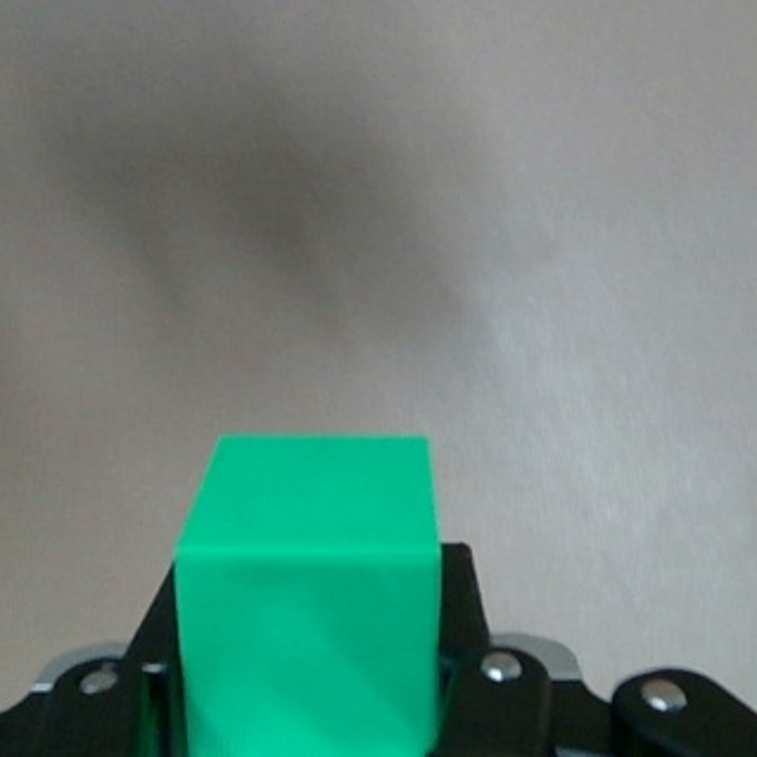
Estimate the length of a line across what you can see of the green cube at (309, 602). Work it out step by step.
Physical size: about 3.3 cm
Edges: (179, 602), (437, 602)
Apparent size = 437 - 179 = 258 px
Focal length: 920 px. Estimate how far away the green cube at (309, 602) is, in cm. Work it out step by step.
Distance = focal length * physical size / apparent size = 920 * 3.3 / 258 = 11.8 cm
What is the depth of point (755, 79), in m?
0.279
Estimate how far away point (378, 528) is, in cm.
12.4
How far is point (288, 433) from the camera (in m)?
0.291
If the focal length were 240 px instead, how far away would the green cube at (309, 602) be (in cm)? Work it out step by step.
Distance = focal length * physical size / apparent size = 240 * 3.3 / 258 = 3.1 cm
